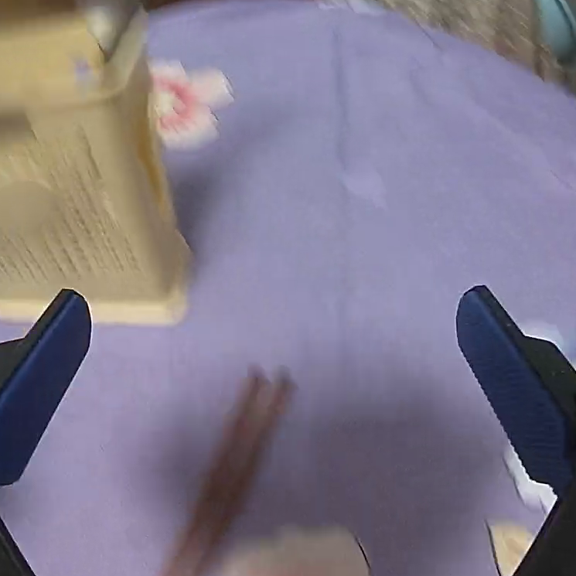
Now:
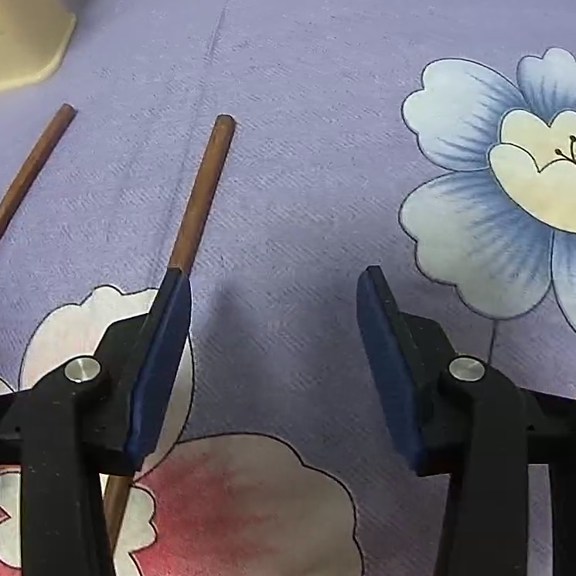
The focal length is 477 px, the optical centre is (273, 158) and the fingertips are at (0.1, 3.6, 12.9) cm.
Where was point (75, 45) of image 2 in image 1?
[198, 285]
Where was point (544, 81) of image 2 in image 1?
out of view
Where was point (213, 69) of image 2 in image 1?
[347, 339]
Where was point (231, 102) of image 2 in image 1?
[370, 373]
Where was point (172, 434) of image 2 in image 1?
out of view
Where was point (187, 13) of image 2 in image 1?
[306, 264]
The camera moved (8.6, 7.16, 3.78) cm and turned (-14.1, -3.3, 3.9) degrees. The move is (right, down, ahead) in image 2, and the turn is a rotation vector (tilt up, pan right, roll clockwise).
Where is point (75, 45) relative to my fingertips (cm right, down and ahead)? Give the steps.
Same point in image 1: (198, 285)
Lens distortion: too large to triangulate
Depth ≈ 25.1 cm
Right of the camera ≈ -11.3 cm
Down from the camera ≈ -6.5 cm
From the fingertips = (right, down, depth) − fingertips = (-11.3, -6.5, 25.1) − (0.1, 3.6, 12.9) = (-11.4, -10.1, 12.2) cm
Between the fingers? no
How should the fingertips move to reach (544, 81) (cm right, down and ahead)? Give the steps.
Same point in image 1: out of view, so can't triangulate
Depth ≈ 18.5 cm
Right of the camera ≈ 12.1 cm
Down from the camera ≈ -3.4 cm
From the fingertips = (right, down, depth) − fingertips = (12.1, -3.4, 18.5) − (0.1, 3.6, 12.9) = (12.0, -7.0, 5.6) cm
Between the fingers? no
